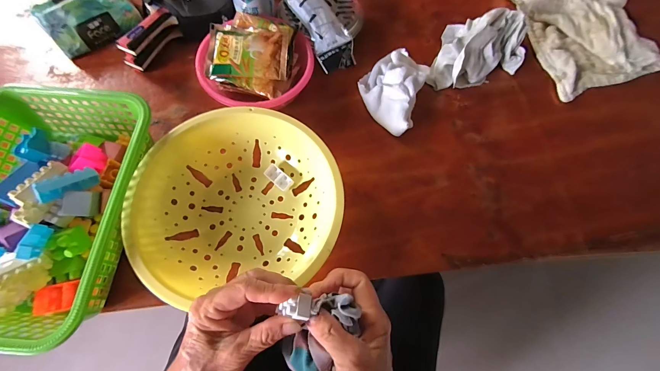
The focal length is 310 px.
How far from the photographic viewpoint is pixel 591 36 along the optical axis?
0.521m

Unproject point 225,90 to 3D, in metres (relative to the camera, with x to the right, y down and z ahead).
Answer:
(-0.166, -0.150, 0.485)

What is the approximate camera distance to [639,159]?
17.93 inches

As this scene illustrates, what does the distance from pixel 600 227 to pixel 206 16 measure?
67.0cm

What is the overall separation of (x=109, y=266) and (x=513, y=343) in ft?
3.009

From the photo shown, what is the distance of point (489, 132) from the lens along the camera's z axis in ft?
1.556

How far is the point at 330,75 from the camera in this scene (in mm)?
509

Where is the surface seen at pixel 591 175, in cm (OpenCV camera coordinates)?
(38.5, -1.5, 45.2)

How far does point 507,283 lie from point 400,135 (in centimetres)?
63.0

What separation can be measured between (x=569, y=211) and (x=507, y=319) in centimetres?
51.9

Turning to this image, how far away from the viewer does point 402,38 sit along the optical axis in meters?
0.545

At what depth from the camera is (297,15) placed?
1.604ft

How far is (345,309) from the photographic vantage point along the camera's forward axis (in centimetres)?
25.0

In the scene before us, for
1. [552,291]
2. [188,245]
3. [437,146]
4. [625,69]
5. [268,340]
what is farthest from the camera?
[552,291]

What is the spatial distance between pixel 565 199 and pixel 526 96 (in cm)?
17.7

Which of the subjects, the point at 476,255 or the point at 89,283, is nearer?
the point at 89,283

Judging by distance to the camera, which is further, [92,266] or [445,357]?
[445,357]

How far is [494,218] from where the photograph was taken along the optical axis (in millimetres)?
425

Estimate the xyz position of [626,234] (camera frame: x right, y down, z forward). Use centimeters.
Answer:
(40.5, 6.7, 41.9)

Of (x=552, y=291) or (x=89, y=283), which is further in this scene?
(x=552, y=291)

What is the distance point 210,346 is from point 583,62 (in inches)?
26.54

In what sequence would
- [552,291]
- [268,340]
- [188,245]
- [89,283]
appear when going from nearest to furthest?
[268,340], [89,283], [188,245], [552,291]

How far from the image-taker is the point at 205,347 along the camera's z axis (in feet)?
0.800
